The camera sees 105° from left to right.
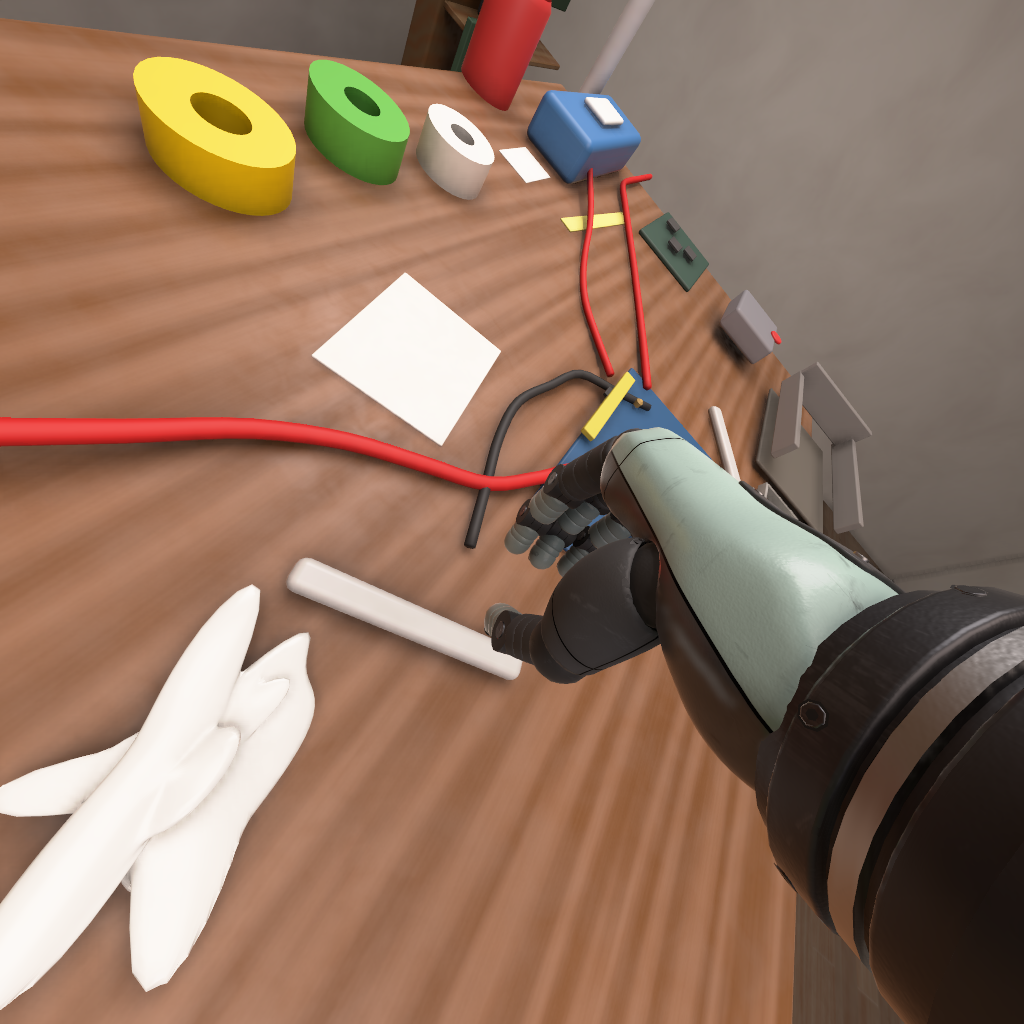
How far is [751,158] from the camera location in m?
2.10

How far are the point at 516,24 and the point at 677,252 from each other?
1.701ft

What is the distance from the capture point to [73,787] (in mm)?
188

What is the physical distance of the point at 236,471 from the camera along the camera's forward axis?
0.947 feet

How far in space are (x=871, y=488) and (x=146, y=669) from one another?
12.607ft

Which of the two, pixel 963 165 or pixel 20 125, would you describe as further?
pixel 963 165

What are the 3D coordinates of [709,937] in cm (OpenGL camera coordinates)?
(18.1, -38.9, -35.6)

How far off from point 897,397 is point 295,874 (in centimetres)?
348.1

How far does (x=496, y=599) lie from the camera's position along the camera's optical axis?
0.36 m

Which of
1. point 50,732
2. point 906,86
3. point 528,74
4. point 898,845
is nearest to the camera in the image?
point 898,845

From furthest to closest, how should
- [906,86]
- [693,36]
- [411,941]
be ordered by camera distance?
[693,36] → [906,86] → [411,941]

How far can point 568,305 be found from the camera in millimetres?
623

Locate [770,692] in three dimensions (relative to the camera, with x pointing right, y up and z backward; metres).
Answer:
(0.041, -0.029, -0.062)

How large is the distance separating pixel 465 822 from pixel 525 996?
0.12m

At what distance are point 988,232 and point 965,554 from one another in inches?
83.39

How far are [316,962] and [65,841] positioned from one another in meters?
0.15

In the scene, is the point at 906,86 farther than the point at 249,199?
Yes

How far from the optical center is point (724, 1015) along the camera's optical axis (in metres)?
0.34

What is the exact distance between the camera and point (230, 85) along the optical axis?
35.9 centimetres

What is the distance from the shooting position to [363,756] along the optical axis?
10.52 inches

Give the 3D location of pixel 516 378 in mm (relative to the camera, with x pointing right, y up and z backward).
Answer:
(6, 169, -493)

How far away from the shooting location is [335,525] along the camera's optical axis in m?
0.31

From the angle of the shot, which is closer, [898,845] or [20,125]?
[898,845]
